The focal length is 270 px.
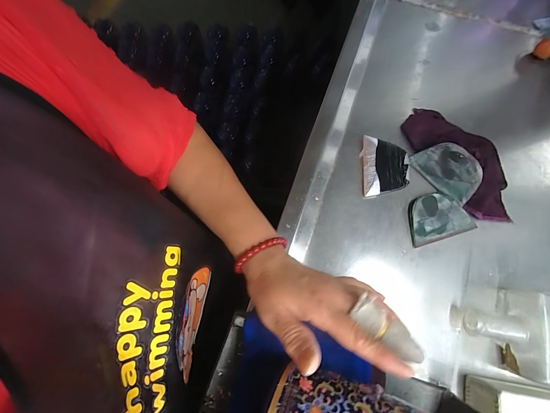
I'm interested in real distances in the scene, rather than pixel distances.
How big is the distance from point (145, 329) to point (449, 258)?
1.119 ft

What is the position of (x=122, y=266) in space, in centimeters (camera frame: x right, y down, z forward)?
(-11.3, 4.4, 19.9)

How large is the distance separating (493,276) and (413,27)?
0.414m

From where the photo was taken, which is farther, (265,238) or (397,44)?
(397,44)

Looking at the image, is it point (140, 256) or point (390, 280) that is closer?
point (140, 256)

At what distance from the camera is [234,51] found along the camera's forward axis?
3.175ft

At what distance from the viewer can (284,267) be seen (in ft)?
0.825

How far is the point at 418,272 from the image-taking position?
32.6cm

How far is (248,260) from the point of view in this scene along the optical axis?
26.5 cm

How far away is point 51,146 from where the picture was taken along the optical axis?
0.531ft

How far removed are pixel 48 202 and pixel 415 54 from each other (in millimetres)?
585

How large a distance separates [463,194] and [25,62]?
43.5 cm

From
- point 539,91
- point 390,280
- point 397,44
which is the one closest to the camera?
point 390,280

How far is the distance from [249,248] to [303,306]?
3.04 inches

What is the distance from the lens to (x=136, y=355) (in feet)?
0.678

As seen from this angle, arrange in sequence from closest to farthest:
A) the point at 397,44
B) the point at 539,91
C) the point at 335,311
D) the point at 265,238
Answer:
the point at 335,311, the point at 265,238, the point at 539,91, the point at 397,44

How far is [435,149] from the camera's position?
353 millimetres

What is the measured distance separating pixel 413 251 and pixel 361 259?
0.217 ft

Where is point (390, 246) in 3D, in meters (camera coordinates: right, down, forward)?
(0.144, 0.050, 0.335)

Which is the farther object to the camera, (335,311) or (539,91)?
(539,91)

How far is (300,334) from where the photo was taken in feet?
0.693

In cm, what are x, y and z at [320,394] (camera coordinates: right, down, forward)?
(3.5, 14.2, 20.3)

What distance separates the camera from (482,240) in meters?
0.341
